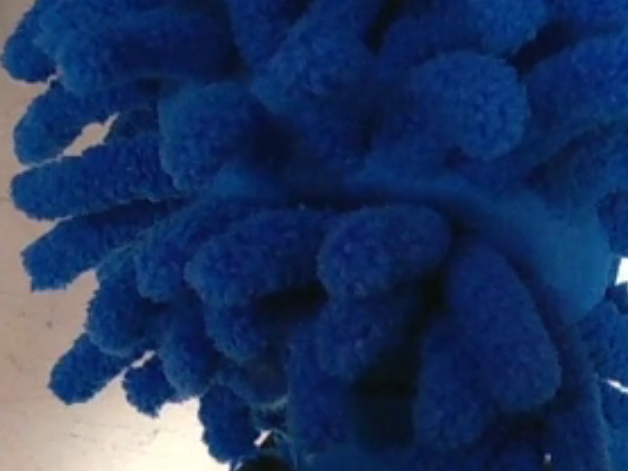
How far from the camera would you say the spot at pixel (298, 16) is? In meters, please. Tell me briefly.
The estimated depth of the spot at pixel (298, 16) from the camera is 0.099 meters.
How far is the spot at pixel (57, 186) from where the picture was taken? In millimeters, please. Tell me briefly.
The z-distance from the camera to the spot at pixel (57, 186) is 118 millimeters.
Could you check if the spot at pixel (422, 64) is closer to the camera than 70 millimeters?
Nope.
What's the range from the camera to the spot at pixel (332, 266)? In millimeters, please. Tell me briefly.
In camera coordinates, the spot at pixel (332, 266) has a depth of 93 millimeters.
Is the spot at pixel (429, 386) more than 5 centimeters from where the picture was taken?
Yep.
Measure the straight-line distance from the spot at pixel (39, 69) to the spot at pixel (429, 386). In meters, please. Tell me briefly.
From the spot at pixel (39, 69) to the spot at pixel (429, 386) it is 0.068 meters.
